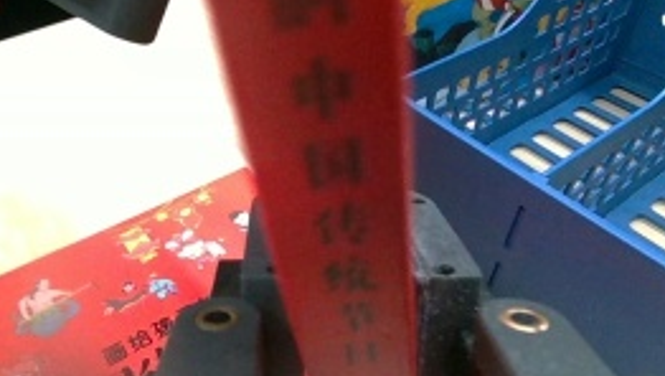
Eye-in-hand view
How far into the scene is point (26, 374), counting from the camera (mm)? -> Roughly 213 millimeters.
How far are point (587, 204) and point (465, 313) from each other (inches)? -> Around 9.5 inches, point to point.
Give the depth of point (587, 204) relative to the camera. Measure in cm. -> Its depth is about 29.3 centimeters.
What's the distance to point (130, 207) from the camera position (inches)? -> Its depth is about 12.6 inches.
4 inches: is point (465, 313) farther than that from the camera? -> No
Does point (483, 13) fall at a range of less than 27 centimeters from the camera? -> No
